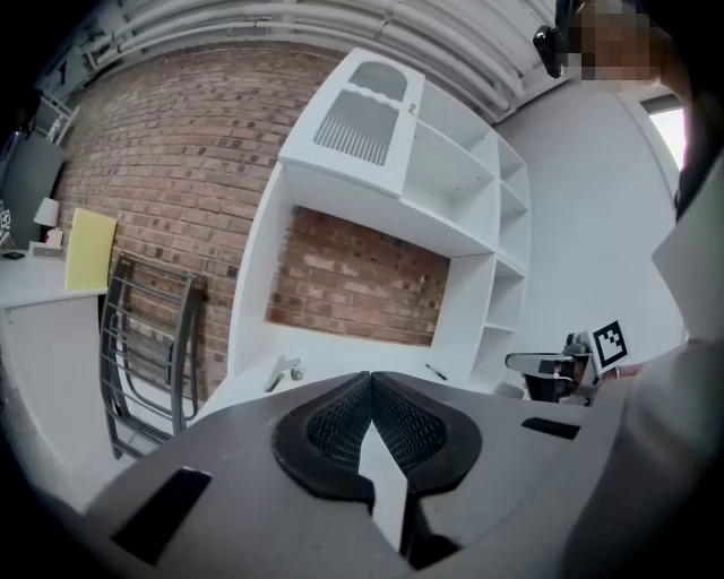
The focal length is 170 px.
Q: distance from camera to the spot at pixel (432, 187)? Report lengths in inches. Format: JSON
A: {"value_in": 27.6}
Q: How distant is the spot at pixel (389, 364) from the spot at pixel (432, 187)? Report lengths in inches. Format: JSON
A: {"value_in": 31.8}
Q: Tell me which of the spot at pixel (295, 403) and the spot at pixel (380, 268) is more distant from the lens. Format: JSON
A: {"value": "spot at pixel (380, 268)"}
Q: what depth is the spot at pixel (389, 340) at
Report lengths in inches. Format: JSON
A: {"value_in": 30.1}
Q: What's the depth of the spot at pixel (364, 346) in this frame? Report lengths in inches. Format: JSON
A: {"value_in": 24.9}
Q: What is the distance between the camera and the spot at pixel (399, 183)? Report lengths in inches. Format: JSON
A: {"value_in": 14.9}
